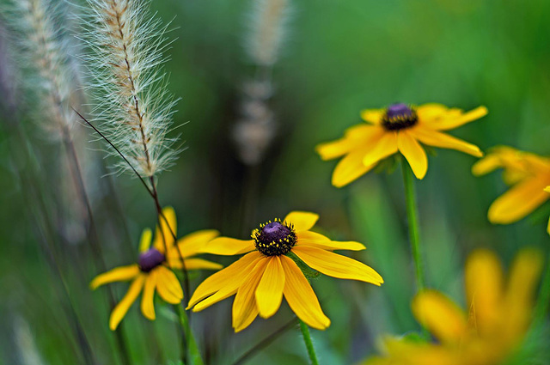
approx. length of the yellow petal seen at [337, 264] = 3.5 cm
the yellow flower seen at [278, 271] distance from viewpoint = 28.9 cm
distance from camera to the flower disk florets seen at [274, 238] = 29.7 cm
required jaw opening for the flower disk florets seen at [274, 238] = 1.6 cm
